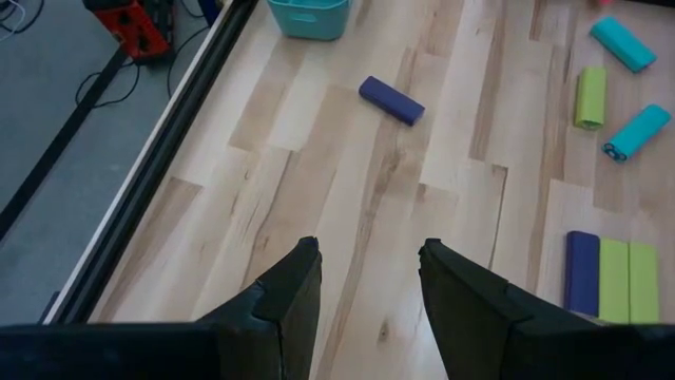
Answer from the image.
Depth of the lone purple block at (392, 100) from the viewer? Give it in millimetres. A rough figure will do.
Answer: It's about 385 millimetres away.
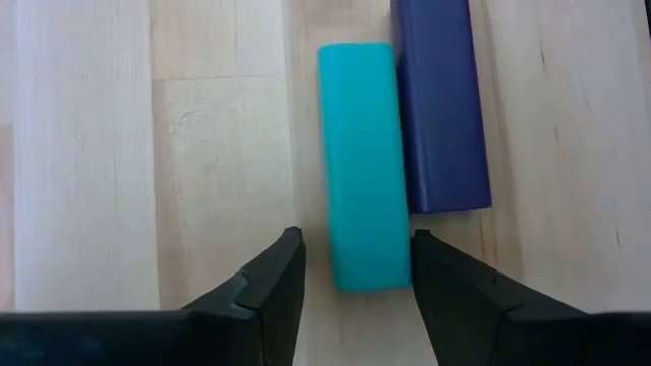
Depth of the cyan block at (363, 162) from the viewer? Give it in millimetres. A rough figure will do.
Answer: It's about 99 millimetres away.
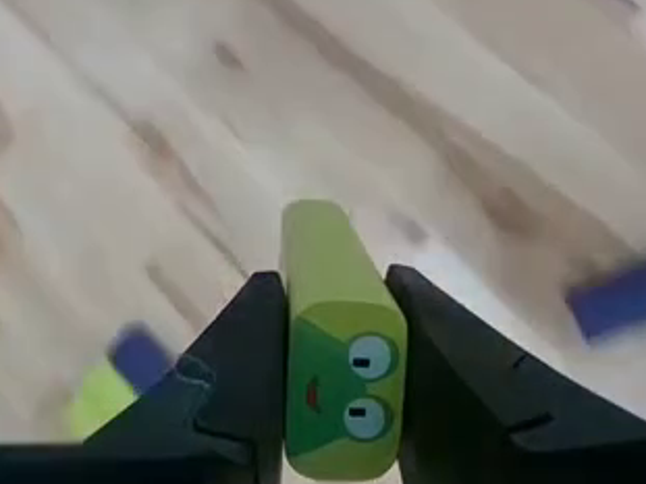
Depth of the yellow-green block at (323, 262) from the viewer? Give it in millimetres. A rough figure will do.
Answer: It's about 109 millimetres away.
